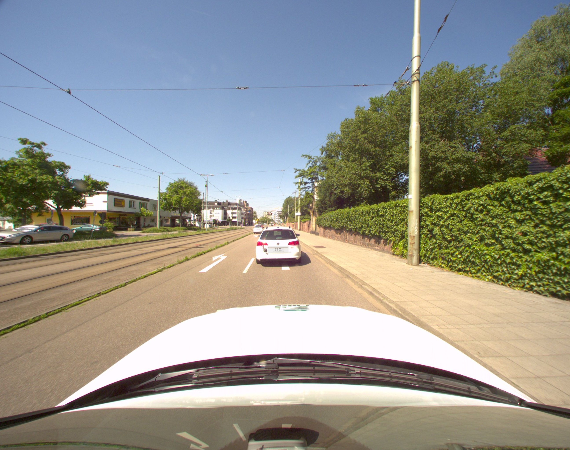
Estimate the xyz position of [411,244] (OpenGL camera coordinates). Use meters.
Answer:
(4.53, -0.77, -7.88)

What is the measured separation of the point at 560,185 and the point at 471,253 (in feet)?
7.50

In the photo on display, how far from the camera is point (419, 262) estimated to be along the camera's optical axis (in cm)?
748

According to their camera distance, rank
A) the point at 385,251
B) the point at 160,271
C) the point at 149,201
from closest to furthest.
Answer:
the point at 160,271
the point at 385,251
the point at 149,201

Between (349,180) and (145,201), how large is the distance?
46.6 metres

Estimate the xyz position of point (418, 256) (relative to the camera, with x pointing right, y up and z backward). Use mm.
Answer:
(4676, -1154, -7727)

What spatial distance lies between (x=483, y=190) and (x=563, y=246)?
1.76 metres

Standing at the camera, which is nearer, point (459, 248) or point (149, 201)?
point (459, 248)

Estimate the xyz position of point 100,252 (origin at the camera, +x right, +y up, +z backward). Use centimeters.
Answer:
(-989, -151, -1119)

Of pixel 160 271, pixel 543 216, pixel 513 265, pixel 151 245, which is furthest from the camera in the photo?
pixel 151 245

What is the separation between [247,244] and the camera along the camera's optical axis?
1615cm

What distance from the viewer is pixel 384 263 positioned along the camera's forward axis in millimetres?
7303

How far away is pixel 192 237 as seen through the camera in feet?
77.3

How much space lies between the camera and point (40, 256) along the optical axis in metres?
9.62

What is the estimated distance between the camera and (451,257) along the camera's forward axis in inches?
242

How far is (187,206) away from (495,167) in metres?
51.9

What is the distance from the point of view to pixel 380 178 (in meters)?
20.6

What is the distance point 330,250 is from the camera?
11079 mm

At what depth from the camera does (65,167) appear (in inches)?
939

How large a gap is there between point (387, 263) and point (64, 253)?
1480 cm

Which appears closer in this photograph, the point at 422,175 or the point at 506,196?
the point at 506,196

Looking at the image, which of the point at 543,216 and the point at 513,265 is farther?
the point at 513,265

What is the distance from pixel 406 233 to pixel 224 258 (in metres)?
7.79
